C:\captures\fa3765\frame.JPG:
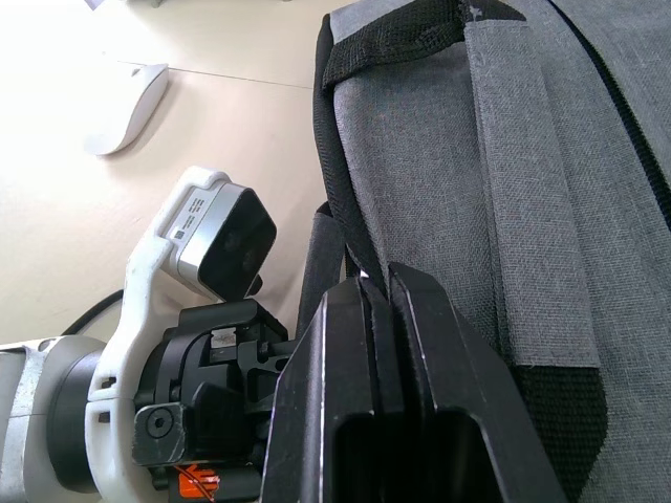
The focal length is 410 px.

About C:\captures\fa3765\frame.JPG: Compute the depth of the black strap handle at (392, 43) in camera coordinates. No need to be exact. About 13 cm
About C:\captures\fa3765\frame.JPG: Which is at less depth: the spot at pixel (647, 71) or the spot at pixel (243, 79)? The spot at pixel (647, 71)
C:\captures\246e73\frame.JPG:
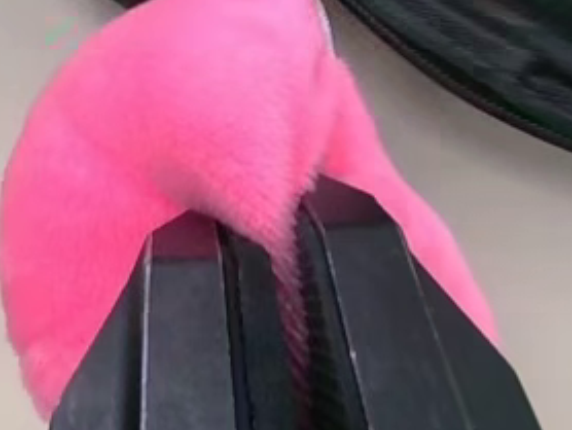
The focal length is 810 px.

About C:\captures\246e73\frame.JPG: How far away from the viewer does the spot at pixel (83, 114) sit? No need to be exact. About 10 cm
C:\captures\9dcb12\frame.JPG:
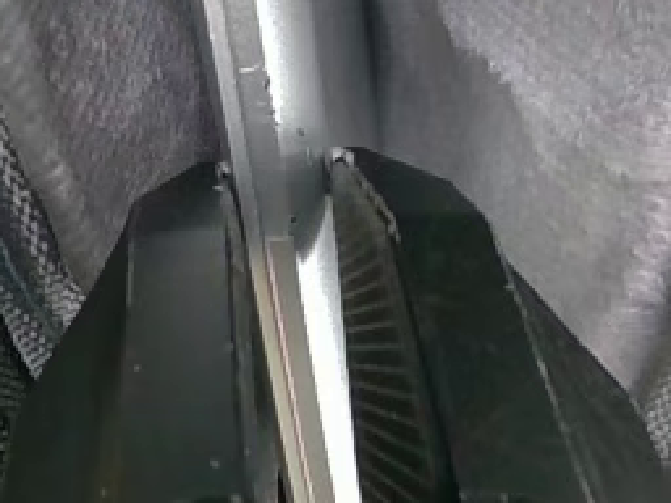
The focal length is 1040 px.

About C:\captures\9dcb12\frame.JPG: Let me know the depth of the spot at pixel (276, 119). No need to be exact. About 9 cm
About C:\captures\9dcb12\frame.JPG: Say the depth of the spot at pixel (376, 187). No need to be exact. About 9 cm
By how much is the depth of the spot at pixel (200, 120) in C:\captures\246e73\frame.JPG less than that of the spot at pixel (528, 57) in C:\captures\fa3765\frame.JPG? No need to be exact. 3 cm
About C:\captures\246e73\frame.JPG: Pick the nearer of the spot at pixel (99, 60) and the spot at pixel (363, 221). The spot at pixel (363, 221)
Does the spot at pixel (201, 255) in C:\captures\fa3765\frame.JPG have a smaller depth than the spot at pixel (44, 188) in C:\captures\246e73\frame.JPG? No
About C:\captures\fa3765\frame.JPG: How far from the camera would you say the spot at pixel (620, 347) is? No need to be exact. About 9 cm
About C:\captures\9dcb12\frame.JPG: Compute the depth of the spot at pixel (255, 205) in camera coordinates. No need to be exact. About 9 cm
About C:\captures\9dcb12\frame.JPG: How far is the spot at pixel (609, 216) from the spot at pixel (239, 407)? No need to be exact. About 6 cm
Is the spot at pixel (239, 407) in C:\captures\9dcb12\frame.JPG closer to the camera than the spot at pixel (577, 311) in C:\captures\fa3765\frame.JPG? Yes
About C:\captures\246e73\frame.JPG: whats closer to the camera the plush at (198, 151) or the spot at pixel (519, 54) The plush at (198, 151)
